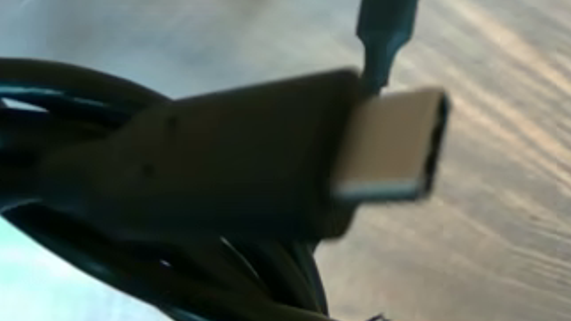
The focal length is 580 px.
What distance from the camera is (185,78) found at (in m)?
0.23

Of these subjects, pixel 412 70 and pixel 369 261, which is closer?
pixel 412 70

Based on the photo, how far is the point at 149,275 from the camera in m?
0.10

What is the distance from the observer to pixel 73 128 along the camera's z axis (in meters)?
0.10

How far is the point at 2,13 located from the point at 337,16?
0.408ft

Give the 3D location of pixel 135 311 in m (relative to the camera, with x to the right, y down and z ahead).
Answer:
(-0.072, 0.073, 0.287)

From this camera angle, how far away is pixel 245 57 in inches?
9.21

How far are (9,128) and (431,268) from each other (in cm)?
24.3

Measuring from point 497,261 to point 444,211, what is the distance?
0.05 metres

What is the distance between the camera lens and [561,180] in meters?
0.28

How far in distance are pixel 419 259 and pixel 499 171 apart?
0.199ft

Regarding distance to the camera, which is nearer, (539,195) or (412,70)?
(412,70)

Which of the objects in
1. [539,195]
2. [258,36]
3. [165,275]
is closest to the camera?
[165,275]

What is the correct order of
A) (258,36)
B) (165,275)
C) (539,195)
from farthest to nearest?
(539,195) → (258,36) → (165,275)

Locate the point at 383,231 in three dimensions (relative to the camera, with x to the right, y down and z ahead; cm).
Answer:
(4.9, 3.5, 28.2)

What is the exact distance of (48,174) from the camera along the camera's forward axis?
92mm

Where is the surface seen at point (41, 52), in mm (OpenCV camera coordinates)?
(-91, -41, 225)

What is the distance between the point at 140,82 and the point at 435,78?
4.85 inches

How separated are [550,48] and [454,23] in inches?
1.89

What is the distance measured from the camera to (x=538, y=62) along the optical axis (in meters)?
0.25

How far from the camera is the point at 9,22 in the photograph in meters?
0.22

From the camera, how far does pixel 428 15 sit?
0.766ft
